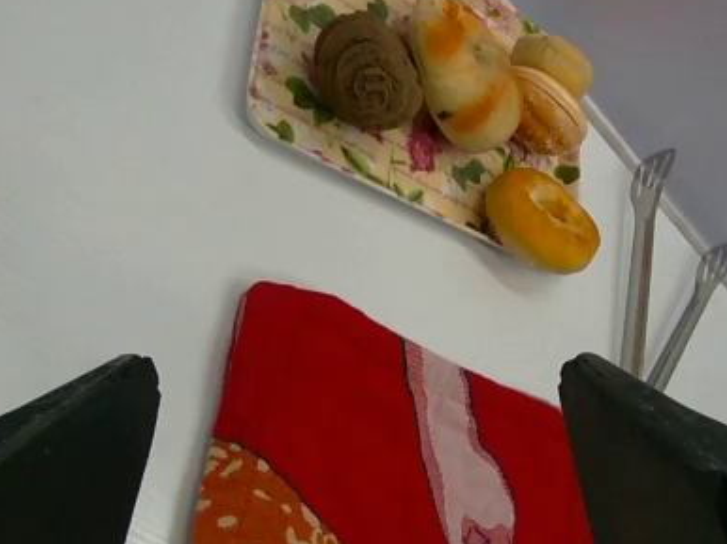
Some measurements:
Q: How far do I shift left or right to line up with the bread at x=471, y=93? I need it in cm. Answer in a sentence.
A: The lateral shift required before the jaws line up with the bread at x=471, y=93 is 5.9 centimeters right.
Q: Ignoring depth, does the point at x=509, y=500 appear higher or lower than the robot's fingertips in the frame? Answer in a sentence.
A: In the frame, the point at x=509, y=500 appears lower than the robot's fingertips.
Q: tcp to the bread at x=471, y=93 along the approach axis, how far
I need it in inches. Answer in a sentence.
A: The bread at x=471, y=93 lies ahead of the gripper tips, along the gripper axis, by 11.7 inches.
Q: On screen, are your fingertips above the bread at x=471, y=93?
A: No.
